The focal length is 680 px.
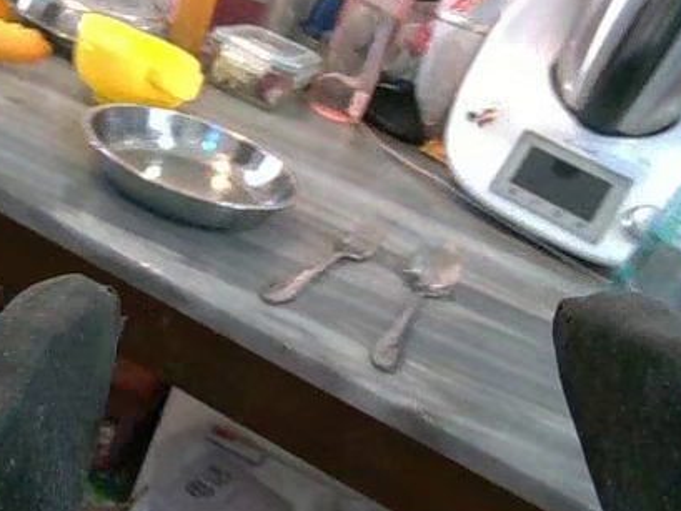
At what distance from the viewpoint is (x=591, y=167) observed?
2.451 feet

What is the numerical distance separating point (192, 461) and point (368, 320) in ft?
1.828

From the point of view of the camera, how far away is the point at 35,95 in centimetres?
53.0

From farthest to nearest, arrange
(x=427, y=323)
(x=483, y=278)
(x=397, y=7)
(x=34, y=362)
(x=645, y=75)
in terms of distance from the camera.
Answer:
(x=397, y=7) → (x=645, y=75) → (x=483, y=278) → (x=427, y=323) → (x=34, y=362)

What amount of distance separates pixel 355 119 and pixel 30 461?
855 millimetres

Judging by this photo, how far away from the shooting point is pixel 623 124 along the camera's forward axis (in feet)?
2.476

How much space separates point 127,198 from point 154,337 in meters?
0.095

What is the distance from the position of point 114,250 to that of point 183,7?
473 mm

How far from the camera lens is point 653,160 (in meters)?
0.752

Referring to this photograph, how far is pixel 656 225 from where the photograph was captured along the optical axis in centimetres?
60.0

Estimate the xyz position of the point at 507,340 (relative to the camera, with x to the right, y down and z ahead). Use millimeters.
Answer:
(117, 60, 494)

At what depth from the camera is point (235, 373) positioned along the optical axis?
40.8cm

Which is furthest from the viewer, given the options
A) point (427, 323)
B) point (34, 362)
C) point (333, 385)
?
point (427, 323)

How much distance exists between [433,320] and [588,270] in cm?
31.9

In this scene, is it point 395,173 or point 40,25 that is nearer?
point 40,25

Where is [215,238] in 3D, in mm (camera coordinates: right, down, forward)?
(-83, -11, 443)

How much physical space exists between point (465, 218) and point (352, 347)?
0.364 meters

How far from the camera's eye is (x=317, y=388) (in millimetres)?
386

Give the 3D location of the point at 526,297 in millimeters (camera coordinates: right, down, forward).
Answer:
(157, 36, 594)

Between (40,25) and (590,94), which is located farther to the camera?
(590,94)

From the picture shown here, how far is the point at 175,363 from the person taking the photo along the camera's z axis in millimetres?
427

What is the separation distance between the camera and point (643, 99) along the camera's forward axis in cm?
74.2

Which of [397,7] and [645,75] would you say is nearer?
[645,75]
